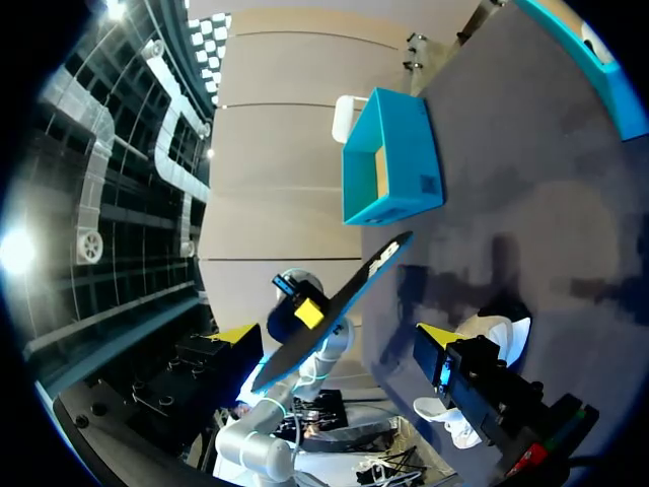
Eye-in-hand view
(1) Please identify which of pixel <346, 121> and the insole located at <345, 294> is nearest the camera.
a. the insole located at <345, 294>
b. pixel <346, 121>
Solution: a
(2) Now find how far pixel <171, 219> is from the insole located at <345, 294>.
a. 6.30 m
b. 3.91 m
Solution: a
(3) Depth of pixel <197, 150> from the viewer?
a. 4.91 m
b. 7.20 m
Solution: a
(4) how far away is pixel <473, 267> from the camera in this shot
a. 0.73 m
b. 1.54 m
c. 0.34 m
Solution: c
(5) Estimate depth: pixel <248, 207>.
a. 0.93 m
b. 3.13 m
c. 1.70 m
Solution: c
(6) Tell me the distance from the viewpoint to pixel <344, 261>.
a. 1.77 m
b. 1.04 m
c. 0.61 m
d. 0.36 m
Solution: a
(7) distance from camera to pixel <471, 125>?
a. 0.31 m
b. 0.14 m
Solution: a
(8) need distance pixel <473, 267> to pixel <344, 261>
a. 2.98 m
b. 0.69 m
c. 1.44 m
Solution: c
